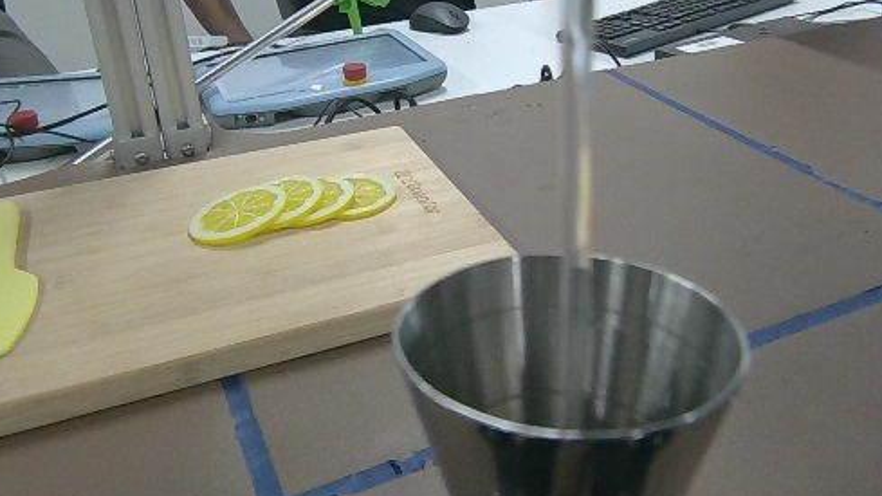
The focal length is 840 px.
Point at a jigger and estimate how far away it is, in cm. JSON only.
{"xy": [576, 464], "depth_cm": 10.2}
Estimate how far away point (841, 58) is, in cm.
80.5
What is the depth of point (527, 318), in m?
0.137
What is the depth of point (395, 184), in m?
0.546
